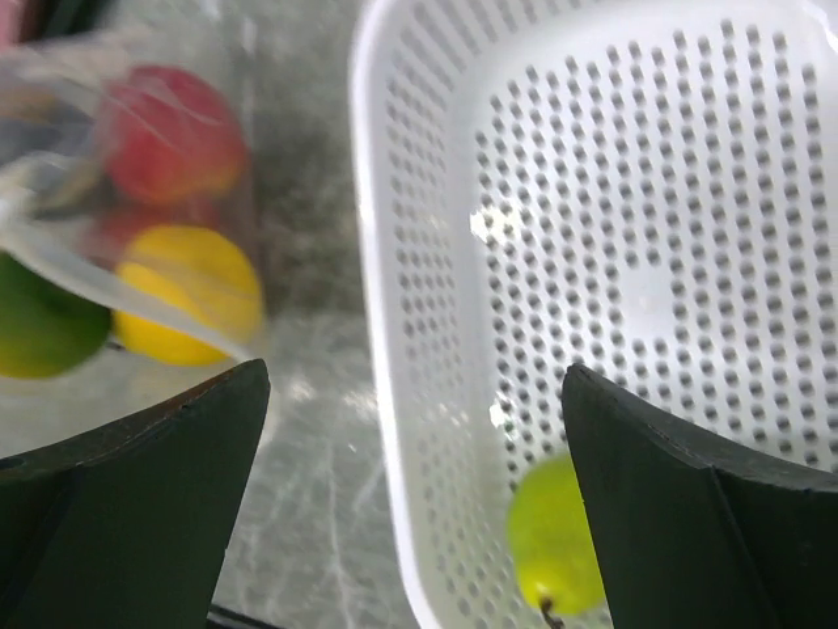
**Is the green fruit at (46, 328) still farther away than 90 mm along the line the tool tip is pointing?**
no

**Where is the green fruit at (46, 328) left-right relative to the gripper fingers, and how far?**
left: 180 mm

